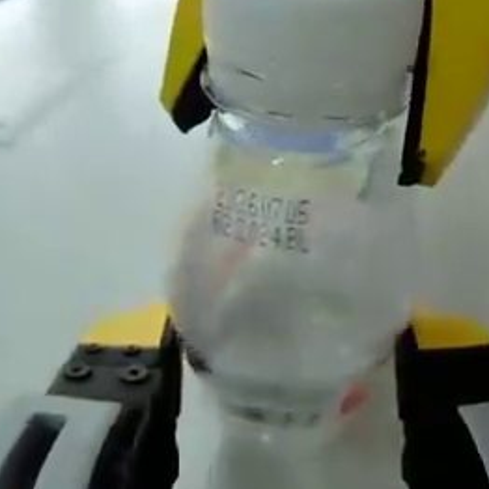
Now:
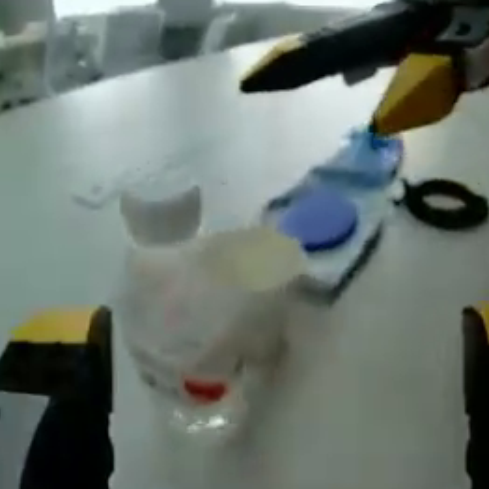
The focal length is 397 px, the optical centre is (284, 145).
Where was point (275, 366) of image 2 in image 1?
hidden
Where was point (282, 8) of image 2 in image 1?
out of view
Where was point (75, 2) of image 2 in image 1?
out of view
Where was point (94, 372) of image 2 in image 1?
on the gripper
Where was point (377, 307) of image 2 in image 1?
[405, 202]
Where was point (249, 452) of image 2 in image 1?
[357, 432]
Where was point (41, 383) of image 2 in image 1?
on the gripper
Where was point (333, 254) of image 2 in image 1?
hidden
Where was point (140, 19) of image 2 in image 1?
out of view
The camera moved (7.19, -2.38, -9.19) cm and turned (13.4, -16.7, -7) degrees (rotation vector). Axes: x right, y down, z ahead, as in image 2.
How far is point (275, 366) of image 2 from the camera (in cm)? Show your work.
Match in image 1: hidden, so can't triangulate
Depth by eye ≈ 25.7 cm
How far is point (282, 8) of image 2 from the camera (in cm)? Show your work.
Match in image 1: out of view, so can't triangulate
Depth by eye ≈ 281.9 cm
